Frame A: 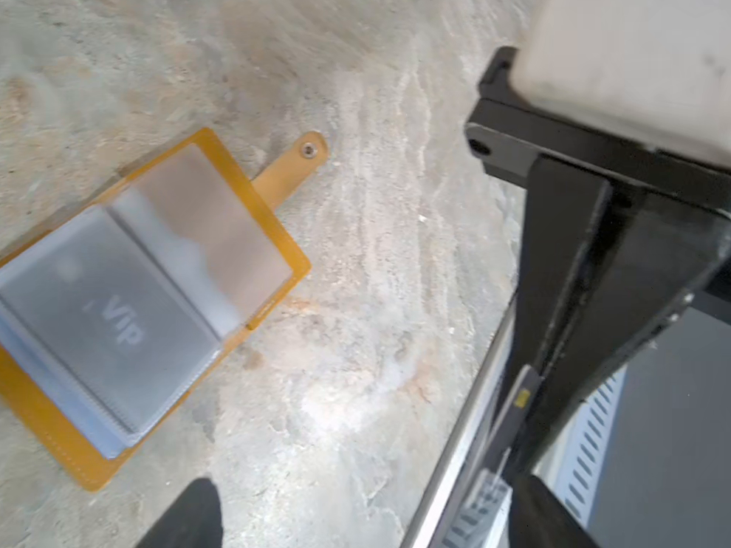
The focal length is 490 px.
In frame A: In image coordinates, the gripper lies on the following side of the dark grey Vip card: right.
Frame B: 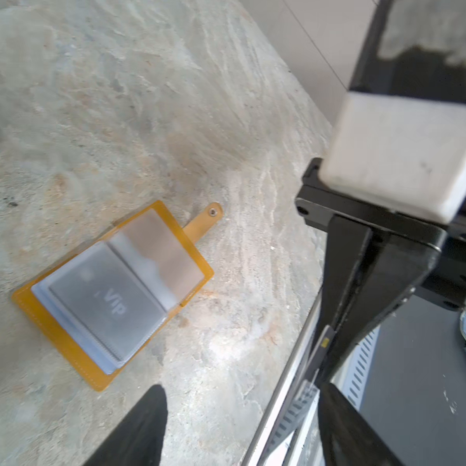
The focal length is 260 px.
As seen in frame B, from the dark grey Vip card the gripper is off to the right.
